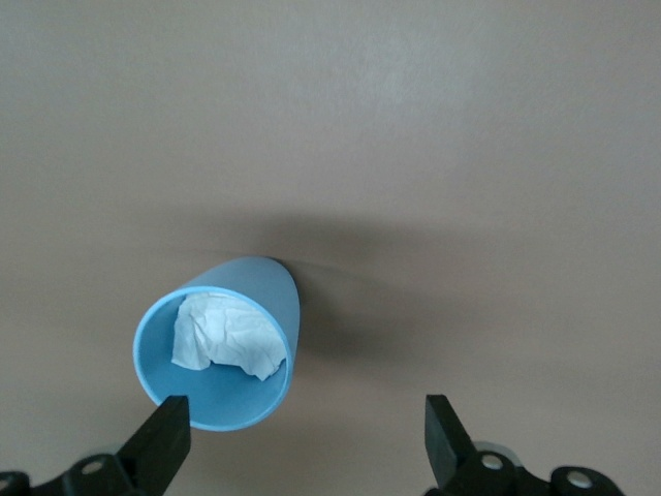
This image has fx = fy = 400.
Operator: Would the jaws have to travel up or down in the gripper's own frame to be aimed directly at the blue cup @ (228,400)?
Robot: It's down in the gripper's frame.
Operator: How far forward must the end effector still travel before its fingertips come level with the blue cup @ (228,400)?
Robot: About 6 cm along the axis.
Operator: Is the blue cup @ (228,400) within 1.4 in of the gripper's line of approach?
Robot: No.
